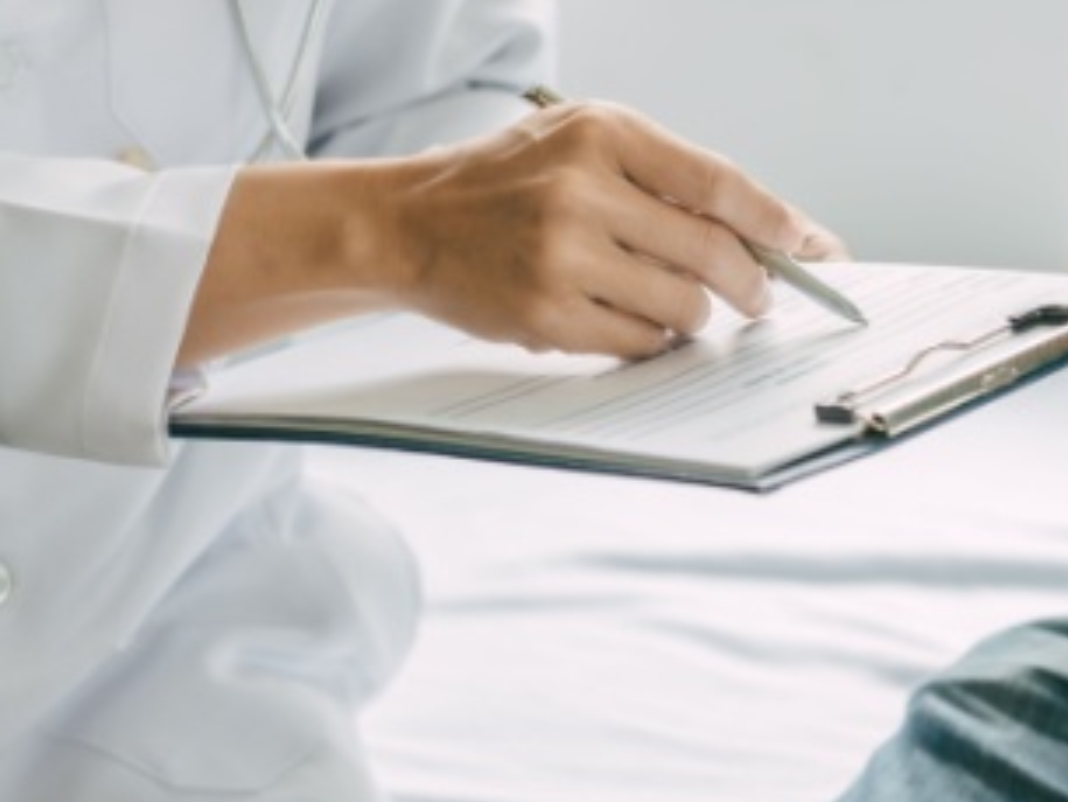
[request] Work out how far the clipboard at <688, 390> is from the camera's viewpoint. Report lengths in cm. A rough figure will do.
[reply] About 141cm.
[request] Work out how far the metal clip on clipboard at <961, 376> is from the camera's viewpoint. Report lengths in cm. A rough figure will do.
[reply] About 137cm.
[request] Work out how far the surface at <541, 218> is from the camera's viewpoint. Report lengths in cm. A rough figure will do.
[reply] About 142cm.
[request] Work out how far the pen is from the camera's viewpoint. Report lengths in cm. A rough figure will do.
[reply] About 147cm.
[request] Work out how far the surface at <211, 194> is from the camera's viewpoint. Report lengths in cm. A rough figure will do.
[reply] About 146cm.
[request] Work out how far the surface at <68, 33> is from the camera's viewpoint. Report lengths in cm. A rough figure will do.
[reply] About 157cm.
